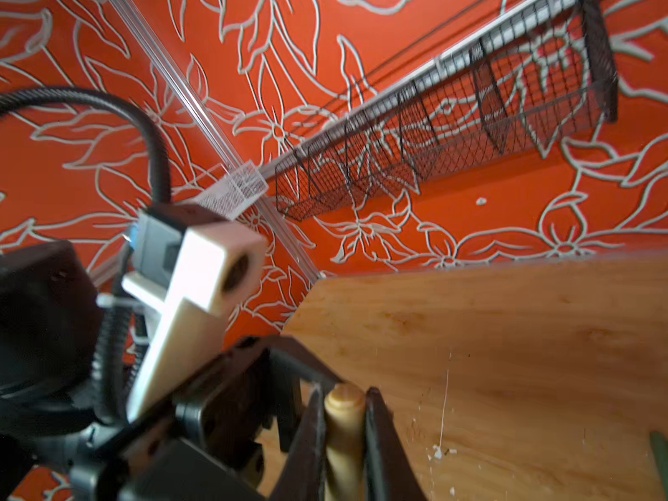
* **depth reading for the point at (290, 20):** 52.7 cm
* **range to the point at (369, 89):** 52.4 cm
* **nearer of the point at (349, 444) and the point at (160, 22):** the point at (349, 444)
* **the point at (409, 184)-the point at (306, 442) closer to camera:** the point at (306, 442)
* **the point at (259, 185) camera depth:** 77.0 cm
